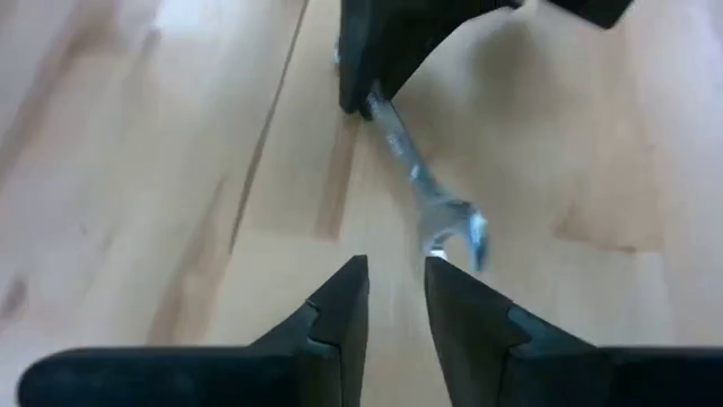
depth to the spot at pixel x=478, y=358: 69 mm
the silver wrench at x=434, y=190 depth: 156 mm
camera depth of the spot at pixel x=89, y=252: 154 mm
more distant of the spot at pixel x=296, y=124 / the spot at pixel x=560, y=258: the spot at pixel x=296, y=124
